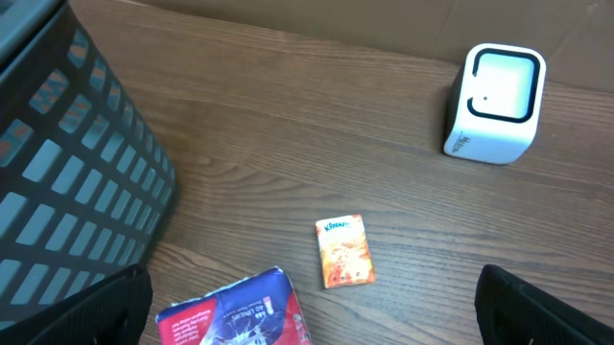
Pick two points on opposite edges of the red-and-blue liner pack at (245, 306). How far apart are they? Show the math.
Physical span ≈ 12.5 cm
Opposite edges: (173, 306), (298, 306)
Span in pixels = 298 − 173 = 125 px
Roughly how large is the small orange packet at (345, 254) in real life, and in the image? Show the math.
Physical span ≈ 7.2 cm
Opposite edges: (340, 216), (350, 284)
Span in pixels = √((350 − 340)² + (284 − 216)²) = 69 px
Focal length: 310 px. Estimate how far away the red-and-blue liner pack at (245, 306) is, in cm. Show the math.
Distance = focal length × physical span / span in pixels = 310 × 12.5 / 125 = 31.0 cm
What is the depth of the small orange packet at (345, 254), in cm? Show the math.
Distance = focal length × physical span / span in pixels = 310 × 7.2 / 69 = 32.3 cm
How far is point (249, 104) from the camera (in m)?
0.463
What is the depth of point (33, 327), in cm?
6.0
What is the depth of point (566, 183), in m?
0.386
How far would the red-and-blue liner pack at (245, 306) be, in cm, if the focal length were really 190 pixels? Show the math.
Distance = focal length × physical span / span in pixels = 190 × 12.5 / 125 = 19.0 cm
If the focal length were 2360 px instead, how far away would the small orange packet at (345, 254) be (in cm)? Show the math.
Distance = focal length × physical span / span in pixels = 2360 × 7.2 / 69 = 246.3 cm
